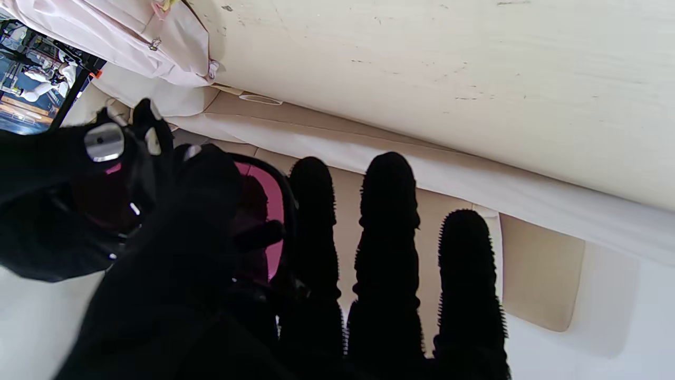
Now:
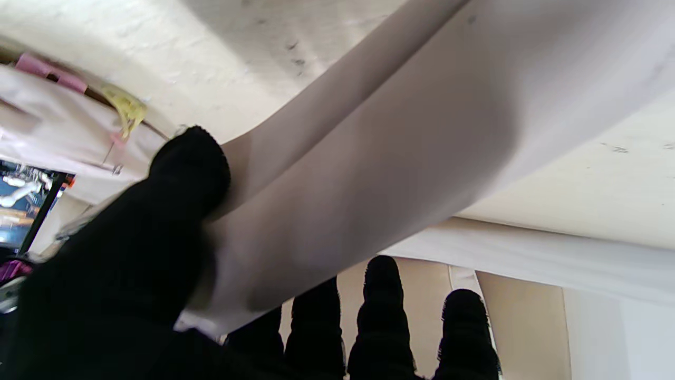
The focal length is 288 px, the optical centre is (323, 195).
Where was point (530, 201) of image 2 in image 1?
[584, 142]
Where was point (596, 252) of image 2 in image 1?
[631, 213]
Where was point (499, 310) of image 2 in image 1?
[515, 251]
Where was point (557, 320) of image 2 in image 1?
[571, 269]
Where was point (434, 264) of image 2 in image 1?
[458, 200]
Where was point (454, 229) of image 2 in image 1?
[487, 170]
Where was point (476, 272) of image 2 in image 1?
[500, 214]
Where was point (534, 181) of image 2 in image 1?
[603, 113]
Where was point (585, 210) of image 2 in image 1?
[640, 160]
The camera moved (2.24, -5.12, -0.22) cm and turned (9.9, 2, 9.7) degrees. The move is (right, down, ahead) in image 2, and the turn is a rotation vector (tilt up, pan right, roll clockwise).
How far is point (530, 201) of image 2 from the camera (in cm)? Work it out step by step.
Match in image 1: (584, 142)
Lens distortion: small
Without the rotation = (584, 142) rotated by (-9.9, -2, -9.7) degrees = (552, 153)
Shift in y = 153 - 201 = -48 px
Pixels from centre = 153 - 195 = -42 px
Depth = (focal length * move down - pixels from centre * move ahead) / shift = (288 * (-5.12) - (-42) * (-0.22)) / (-48) = (-1474.56 - 9.24) / (-48) = -1483.8 / (-48) = 30.9 cm
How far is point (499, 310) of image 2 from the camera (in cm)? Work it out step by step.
Match in image 1: (515, 251)
Lens distortion: small
Without the rotation = (515, 251) rotated by (-9.9, -2, -9.7) degrees = (519, 269)
Shift in y = 269 - 310 = -41 px
Pixels from centre = 269 - 195 = 74 px
Depth = (focal length * move down - pixels from centre * move ahead) / shift = (288 * (-5.12) - 74 * (-0.22)) / (-41) = (-1474.56 - (-16.28)) / (-41) = -1458.28 / (-41) = 35.6 cm
